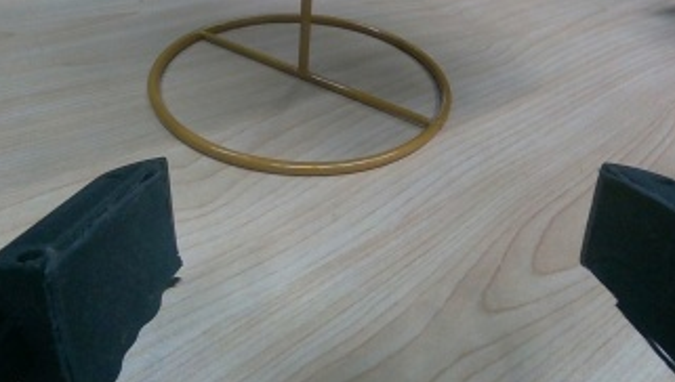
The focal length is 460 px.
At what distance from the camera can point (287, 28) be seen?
0.967ft

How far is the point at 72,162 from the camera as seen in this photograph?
186mm

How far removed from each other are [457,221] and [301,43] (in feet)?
0.404

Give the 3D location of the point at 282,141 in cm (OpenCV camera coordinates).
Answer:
(-2.5, -2.3, 20.7)

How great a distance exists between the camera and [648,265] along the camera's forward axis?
3.03 inches

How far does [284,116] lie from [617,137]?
17.2cm

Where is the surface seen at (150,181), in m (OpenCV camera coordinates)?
(-0.033, -0.002, 0.080)

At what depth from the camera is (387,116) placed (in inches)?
9.02

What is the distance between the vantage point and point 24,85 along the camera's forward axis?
22.3 cm

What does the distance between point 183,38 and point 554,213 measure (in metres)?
0.218

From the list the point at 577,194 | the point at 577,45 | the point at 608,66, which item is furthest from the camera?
the point at 577,45

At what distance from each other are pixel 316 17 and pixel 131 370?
246mm

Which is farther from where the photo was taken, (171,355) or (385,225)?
(385,225)

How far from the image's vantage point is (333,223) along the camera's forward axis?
17.4cm

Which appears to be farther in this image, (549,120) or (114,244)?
(549,120)

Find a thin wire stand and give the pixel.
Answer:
(301,93)

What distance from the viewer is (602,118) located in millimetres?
248

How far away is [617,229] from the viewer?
8.4cm
